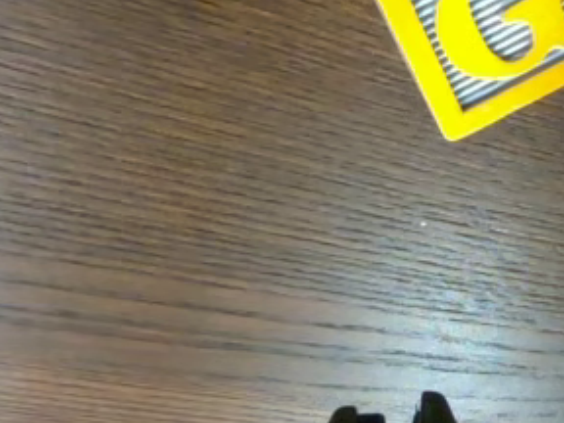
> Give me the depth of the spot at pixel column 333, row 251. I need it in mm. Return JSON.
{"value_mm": 140}
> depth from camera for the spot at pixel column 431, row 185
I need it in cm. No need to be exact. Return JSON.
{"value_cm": 13}
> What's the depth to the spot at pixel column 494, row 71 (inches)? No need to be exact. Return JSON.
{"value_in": 3}
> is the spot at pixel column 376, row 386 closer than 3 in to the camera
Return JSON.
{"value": false}
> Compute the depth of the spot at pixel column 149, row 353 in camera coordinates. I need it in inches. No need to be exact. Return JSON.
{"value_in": 6}
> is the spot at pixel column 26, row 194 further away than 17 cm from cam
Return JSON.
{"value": false}
